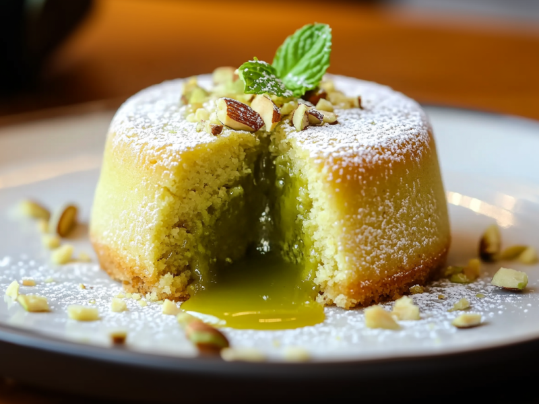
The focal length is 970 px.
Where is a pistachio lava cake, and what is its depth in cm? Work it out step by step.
Position in the image: (271, 186)
Opposite edges: (98, 183), (443, 191)
Apparent size = √((443 - 98)² + (191 - 183)²) = 345 px
True size ≈ 7.3 cm
Distance from the camera = focal length · true size / apparent size = 970 · 7.3 / 345 = 20.5 cm
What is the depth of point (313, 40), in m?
0.225
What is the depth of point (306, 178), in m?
0.200
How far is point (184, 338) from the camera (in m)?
0.180
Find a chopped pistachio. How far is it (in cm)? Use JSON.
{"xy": [242, 355], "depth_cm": 16.9}
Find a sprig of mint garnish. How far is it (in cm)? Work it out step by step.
Position in the image: (291, 64)
Opposite edges: (245, 93), (331, 40)
Apparent size = √((331 - 245)² + (93 - 40)²) = 101 px
True size ≈ 2.3 cm
Distance from the camera = focal length · true size / apparent size = 970 · 2.3 / 101 = 22.1 cm
